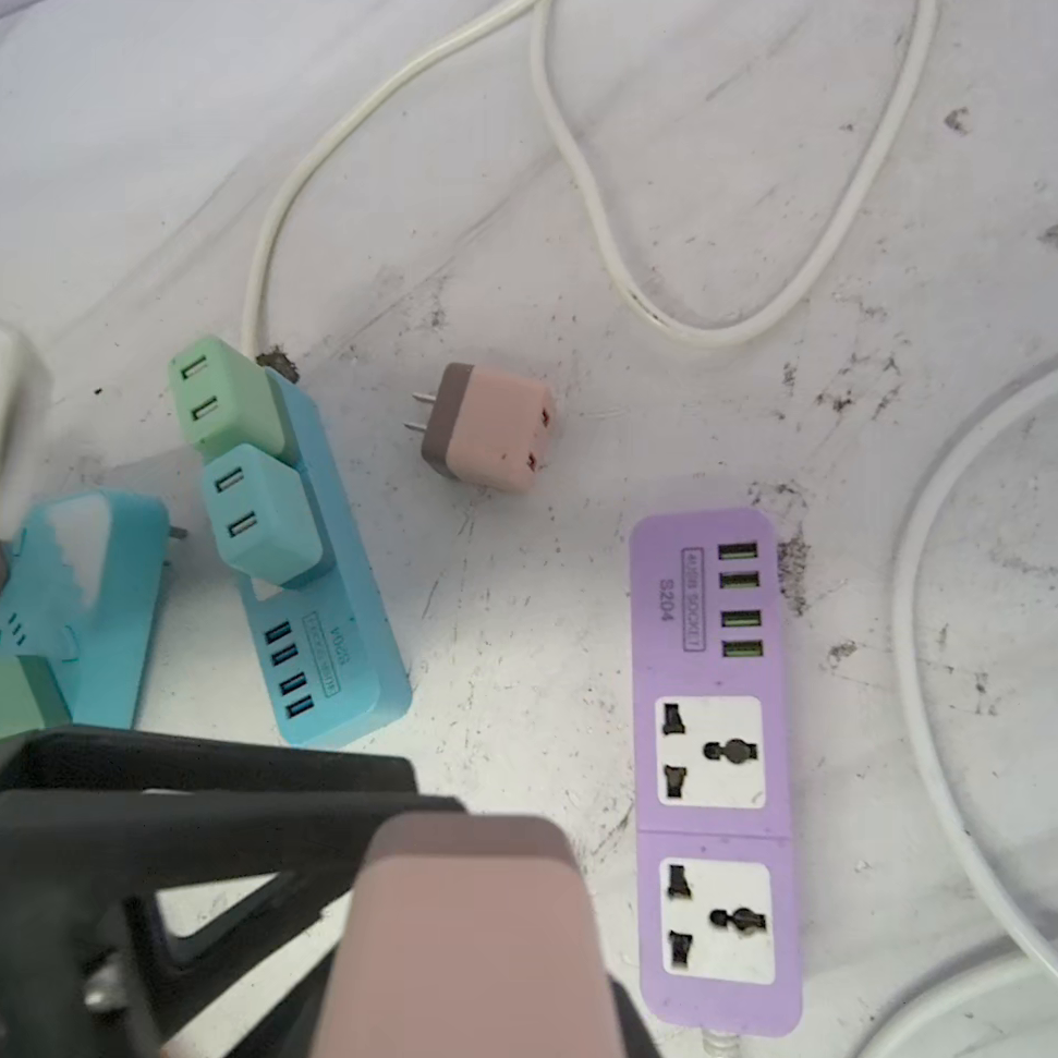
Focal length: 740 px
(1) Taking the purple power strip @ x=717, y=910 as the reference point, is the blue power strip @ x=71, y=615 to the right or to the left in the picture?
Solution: left
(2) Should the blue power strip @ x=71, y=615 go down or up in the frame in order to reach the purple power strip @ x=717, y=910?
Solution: down
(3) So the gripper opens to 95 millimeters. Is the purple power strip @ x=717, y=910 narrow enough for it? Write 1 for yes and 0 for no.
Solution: 1
